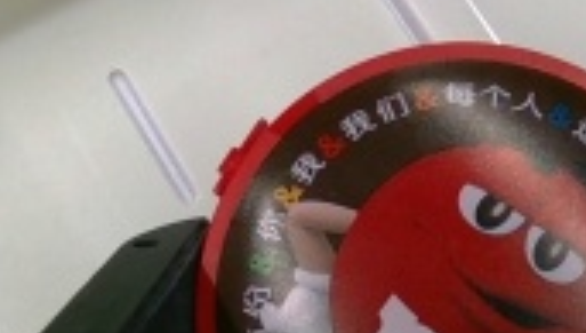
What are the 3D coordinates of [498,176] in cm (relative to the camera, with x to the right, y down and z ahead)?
(2.3, 0.1, 8.2)

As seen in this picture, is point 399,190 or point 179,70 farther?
point 179,70

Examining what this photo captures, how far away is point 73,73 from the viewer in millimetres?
176

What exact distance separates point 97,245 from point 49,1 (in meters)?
0.056

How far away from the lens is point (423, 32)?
6.87 inches

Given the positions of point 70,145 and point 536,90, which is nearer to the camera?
point 536,90

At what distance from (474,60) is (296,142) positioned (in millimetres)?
22

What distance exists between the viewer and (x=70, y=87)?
0.576ft

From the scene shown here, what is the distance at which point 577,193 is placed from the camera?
0.081 m

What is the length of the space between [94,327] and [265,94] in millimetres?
105

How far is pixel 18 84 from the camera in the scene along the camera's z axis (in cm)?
17.6

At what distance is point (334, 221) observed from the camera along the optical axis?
0.277ft

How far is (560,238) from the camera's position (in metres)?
0.080

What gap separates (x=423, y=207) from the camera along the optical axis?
0.272ft

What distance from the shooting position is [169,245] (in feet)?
0.301

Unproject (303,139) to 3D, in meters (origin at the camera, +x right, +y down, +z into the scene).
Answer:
(0.001, -0.003, 0.086)

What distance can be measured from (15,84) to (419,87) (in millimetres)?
119

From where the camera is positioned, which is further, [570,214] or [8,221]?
[8,221]

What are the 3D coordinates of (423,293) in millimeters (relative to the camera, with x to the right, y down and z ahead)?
(15, 14, 81)

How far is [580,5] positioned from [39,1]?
12.4cm
